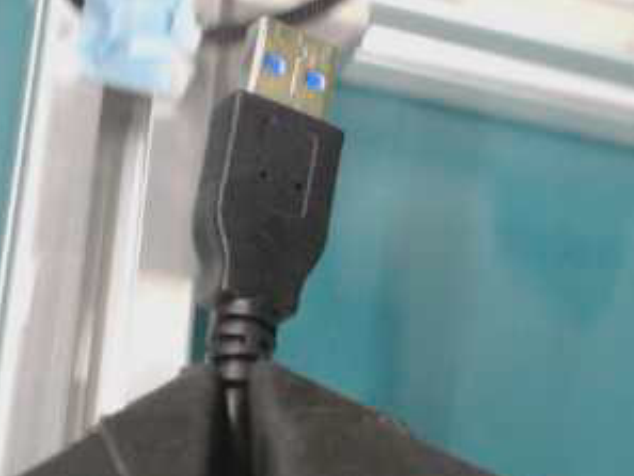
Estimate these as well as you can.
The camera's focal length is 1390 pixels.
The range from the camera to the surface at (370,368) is 10.1 inches.
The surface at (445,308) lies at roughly 10.5 inches from the camera.
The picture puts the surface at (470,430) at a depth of 10.1 inches.
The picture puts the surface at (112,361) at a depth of 8.3 inches.
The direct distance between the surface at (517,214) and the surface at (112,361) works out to 4.0 inches.
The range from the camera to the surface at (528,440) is 10.3 inches.
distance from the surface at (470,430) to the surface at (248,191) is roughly 4.9 inches
